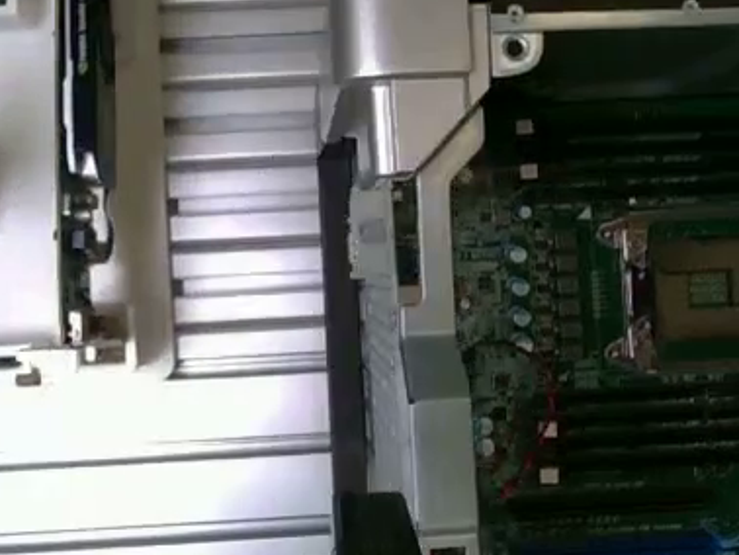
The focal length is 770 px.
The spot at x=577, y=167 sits 37 cm from the camera.
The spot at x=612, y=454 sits 37 cm from the camera.
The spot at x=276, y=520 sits 38 cm from the camera.
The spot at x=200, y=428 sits 37 cm from the camera.
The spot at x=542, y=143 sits 37 cm from the camera.
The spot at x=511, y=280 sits 37 cm from the camera.
